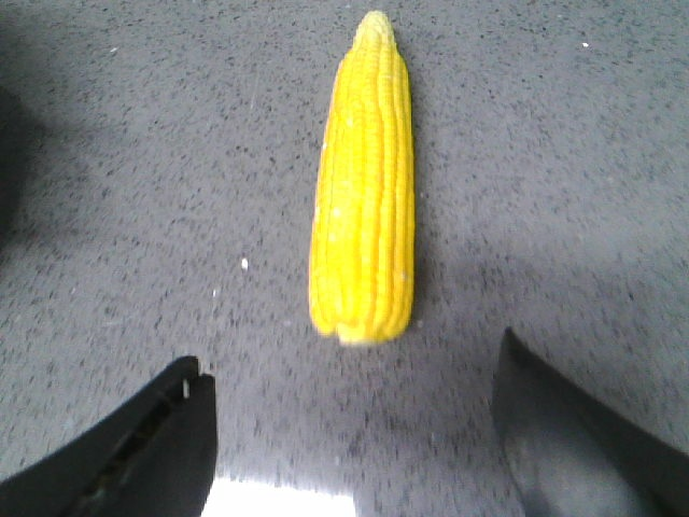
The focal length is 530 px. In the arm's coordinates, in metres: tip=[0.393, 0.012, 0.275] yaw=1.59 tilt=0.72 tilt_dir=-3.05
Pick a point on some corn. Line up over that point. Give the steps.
Corn: at (362, 236)
Where the gripper would land: (374, 420)
Gap right in the image ≈ -0.001 m
Gap up in the image ≈ 0.080 m
Image right, in the arm's axes = (cos(yaw), sin(yaw)) = (cos(1.59), sin(1.59)) = (-0.019, 1.000)
Image up, in the arm's axes = (-sin(yaw), cos(yaw)) = (-1.000, -0.019)
Move = gap right × image right + gap up × image up = -0.001 × (-0.019, 1.000) + 0.080 × (-1.000, -0.019) = (-0.080, -0.003) m
New position = tip + move = (0.393, 0.012) + (-0.080, -0.003) = (0.313, 0.009) m
Distance to move = √((-0.080)² + (-0.003)²) = 0.080 m
Lined up already (within 0.02 m)? 0.080 ≥ 0.02, so no
